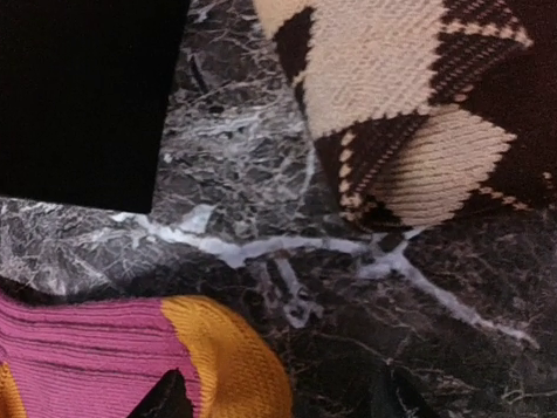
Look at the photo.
i need the depth for the brown diamond sock @ column 432, row 59
[m] Number only.
0.069
Which has more distance from the camera: the spot at pixel column 190, row 210 or the spot at pixel column 28, row 244?
spot at pixel column 28, row 244
Find which of the spot at pixel column 70, row 275 and the spot at pixel column 489, row 385 lies farther from the camera.
spot at pixel column 70, row 275
Give me the range from the camera to the spot at pixel column 23, row 192. [m] Number only.
0.085
Depth of the spot at pixel column 486, row 244 from the viewer? [m] Number only.
0.092
